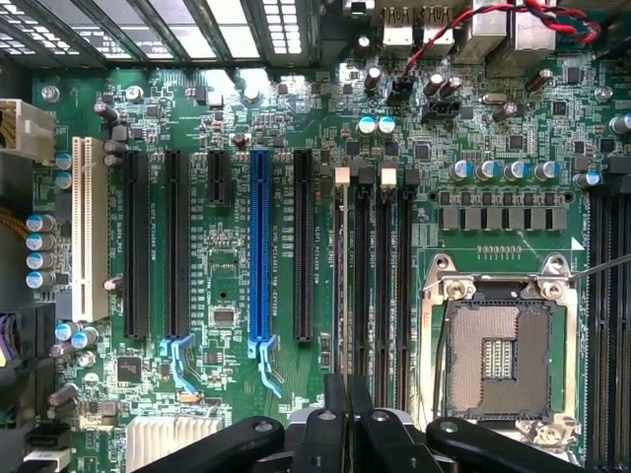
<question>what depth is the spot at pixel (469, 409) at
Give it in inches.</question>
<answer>Depth: 7.4 inches.</answer>
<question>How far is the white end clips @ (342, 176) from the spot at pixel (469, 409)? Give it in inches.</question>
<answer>About 5.1 inches, straight-line.</answer>
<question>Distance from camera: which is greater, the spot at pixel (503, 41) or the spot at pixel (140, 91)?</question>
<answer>The spot at pixel (140, 91), by depth.</answer>
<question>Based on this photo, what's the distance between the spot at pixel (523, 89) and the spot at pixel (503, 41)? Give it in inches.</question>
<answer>Approximately 1.3 inches.</answer>
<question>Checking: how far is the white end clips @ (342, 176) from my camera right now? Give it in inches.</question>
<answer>That's 6.8 inches.</answer>
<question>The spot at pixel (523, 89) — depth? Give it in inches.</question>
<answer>I'd say 7.4 inches.</answer>
